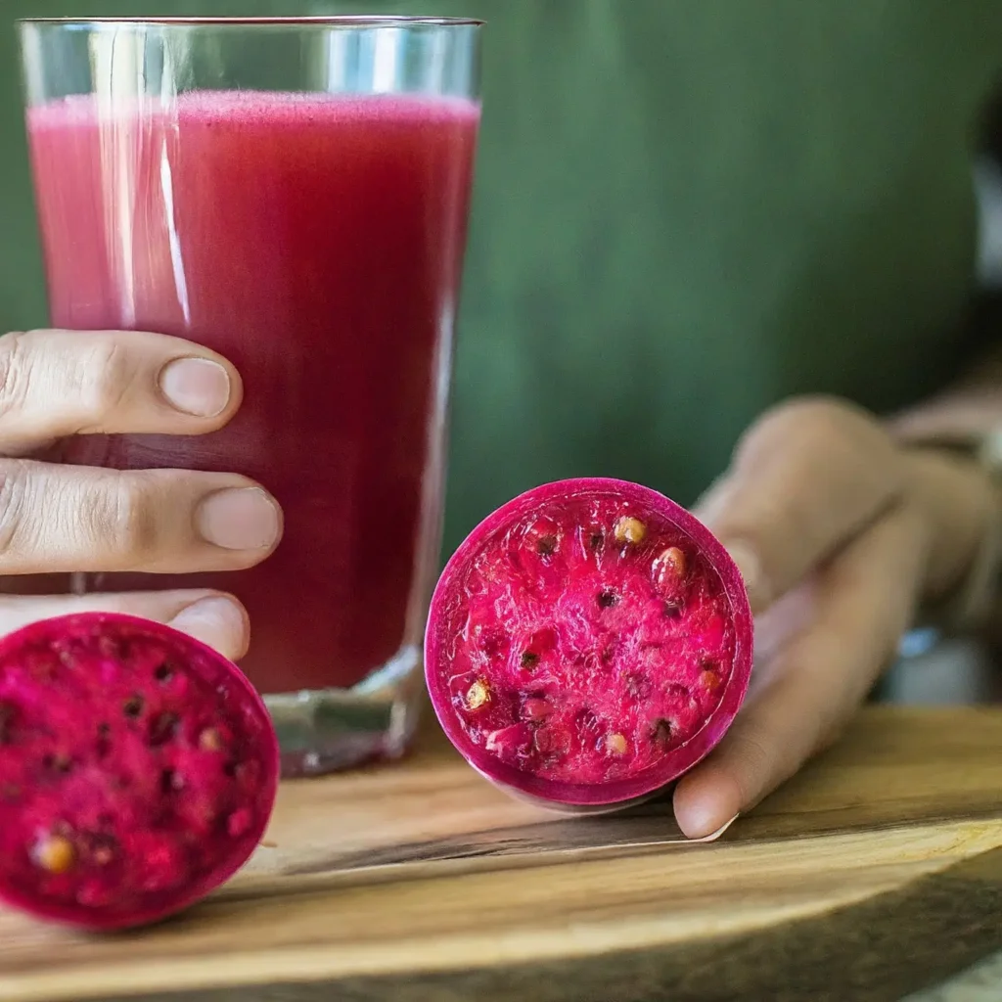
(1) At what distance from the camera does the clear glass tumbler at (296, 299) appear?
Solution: Looks like 27.6 cm.
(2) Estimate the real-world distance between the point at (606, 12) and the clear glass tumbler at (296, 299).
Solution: Best guess: 16.3 cm.
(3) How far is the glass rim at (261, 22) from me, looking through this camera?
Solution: Its depth is about 26.5 cm.
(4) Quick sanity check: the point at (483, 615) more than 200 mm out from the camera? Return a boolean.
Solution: True
